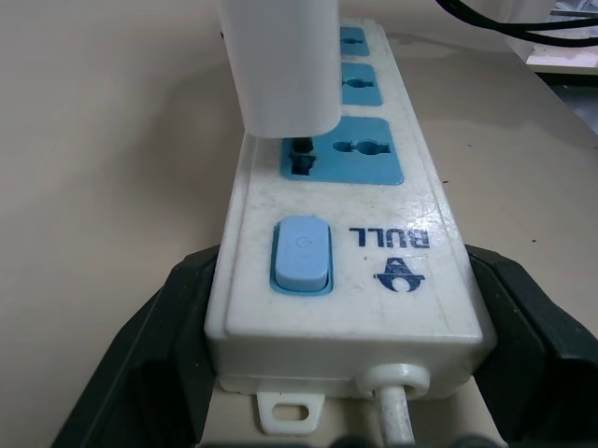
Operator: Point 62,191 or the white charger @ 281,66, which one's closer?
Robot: The white charger @ 281,66.
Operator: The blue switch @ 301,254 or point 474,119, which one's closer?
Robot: The blue switch @ 301,254.
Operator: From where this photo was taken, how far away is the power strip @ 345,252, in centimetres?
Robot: ~8.1 cm.
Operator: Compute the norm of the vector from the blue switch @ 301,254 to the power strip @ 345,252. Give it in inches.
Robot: ~0.4 in.
